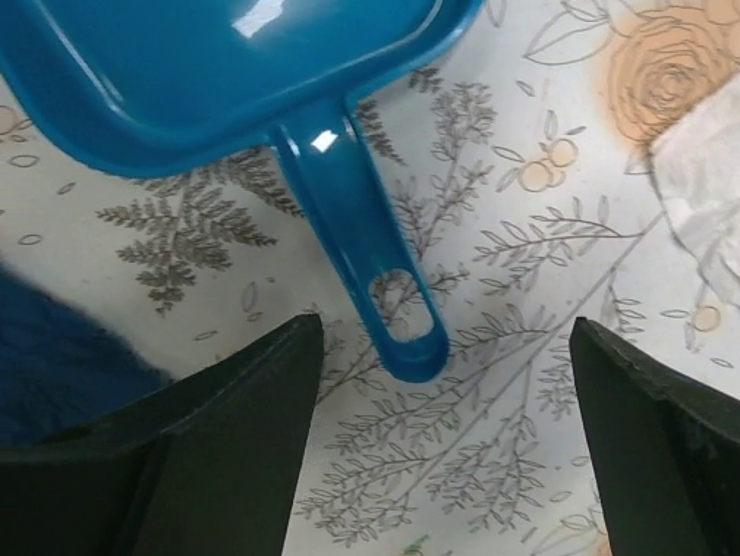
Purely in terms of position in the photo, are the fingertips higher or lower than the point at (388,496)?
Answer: In the photo, the fingertips appear higher than the point at (388,496).
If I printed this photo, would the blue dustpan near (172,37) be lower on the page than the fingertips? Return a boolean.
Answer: False.
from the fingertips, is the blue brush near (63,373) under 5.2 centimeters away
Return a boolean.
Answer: False
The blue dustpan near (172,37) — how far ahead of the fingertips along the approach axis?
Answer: 56 millimeters from the fingertips.
